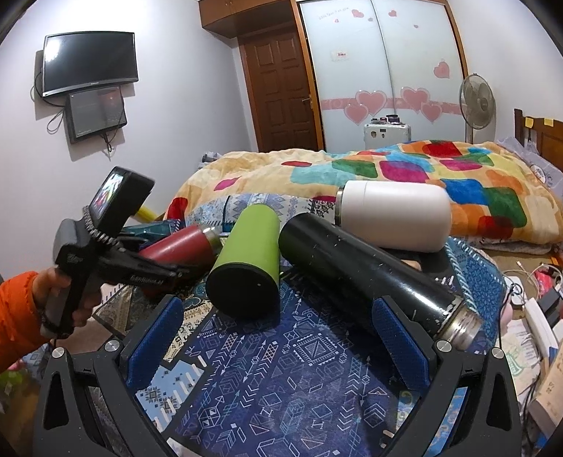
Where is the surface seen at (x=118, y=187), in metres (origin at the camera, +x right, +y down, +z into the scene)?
(-0.135, -0.035, 0.150)

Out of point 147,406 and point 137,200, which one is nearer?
point 147,406

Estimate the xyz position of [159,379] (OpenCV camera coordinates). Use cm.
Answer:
(-10.2, 12.7, 13.7)

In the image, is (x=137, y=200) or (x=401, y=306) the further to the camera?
(x=137, y=200)

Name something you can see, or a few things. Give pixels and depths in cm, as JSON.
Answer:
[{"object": "white cup", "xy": [393, 217], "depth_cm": 22.2}, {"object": "green cup", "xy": [247, 264], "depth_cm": 17.5}, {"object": "black flask", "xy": [367, 275], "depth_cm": 14.6}, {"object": "blue patterned cloth", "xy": [302, 388], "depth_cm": 12.8}, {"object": "colourful quilt", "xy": [393, 169], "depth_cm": 63.7}]

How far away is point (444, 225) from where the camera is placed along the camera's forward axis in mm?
197

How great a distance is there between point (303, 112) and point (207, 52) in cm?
133.4

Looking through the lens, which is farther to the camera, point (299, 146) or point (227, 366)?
point (299, 146)

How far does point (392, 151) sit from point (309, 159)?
0.365 meters

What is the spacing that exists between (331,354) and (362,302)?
52mm

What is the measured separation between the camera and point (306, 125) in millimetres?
2489

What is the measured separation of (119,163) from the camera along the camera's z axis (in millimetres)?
1097

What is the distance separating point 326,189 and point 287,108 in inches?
92.57

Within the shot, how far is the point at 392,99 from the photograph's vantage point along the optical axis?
5.142 ft

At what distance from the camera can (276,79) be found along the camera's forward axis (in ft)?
7.545

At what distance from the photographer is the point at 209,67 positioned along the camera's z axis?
185.6 cm

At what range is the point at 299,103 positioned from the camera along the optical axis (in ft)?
7.799

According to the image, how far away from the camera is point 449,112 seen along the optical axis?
4.589 feet
